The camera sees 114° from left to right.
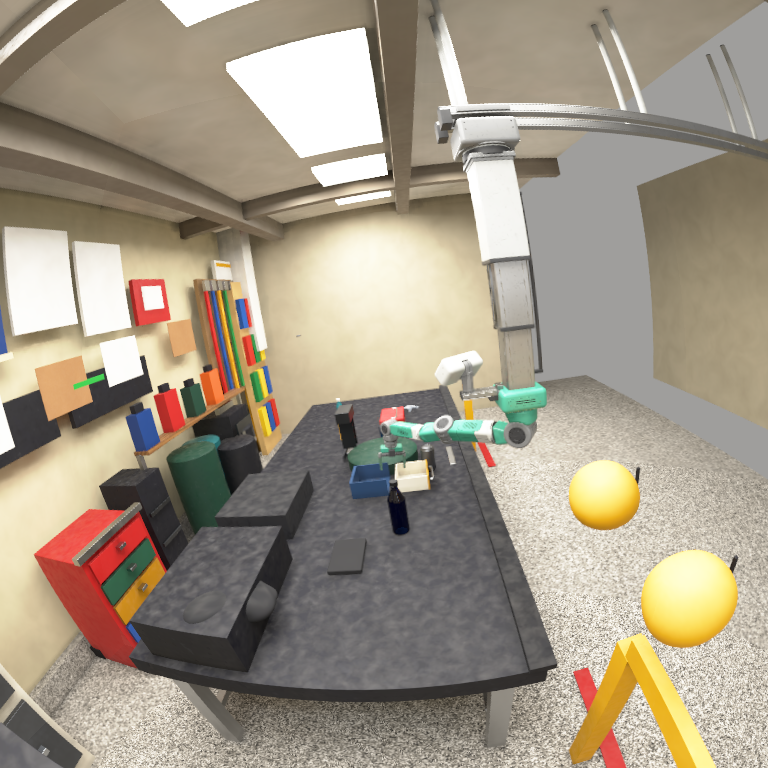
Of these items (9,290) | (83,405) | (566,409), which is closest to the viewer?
(9,290)

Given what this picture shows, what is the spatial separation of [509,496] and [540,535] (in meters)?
0.620

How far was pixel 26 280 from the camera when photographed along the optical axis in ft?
5.099

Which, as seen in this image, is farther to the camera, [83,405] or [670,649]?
[83,405]

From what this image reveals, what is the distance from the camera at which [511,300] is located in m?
1.295

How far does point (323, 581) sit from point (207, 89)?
7.749ft

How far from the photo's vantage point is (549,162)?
3.280 metres

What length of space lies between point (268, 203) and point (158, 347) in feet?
5.946

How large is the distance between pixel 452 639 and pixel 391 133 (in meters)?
2.662

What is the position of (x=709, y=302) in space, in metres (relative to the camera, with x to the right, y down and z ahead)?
(4.199, -1.051, 3.640)

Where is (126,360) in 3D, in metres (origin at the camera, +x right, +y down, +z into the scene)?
(-2.013, -0.184, 2.543)

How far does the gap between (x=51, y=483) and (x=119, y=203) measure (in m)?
2.293

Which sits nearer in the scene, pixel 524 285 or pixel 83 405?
pixel 524 285

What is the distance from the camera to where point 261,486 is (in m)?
1.953

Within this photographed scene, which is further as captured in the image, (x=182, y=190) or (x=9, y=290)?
(x=182, y=190)

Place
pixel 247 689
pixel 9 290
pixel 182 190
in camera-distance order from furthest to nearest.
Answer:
1. pixel 182 190
2. pixel 9 290
3. pixel 247 689

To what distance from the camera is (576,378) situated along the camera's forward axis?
19.924ft

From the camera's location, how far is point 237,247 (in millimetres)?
4574

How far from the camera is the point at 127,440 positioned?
2.603 meters

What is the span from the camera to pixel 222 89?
145.2 cm

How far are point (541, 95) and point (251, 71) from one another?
183.4cm

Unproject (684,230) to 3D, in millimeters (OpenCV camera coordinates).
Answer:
(4071, -2079, 3806)

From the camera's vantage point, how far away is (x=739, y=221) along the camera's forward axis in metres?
2.739
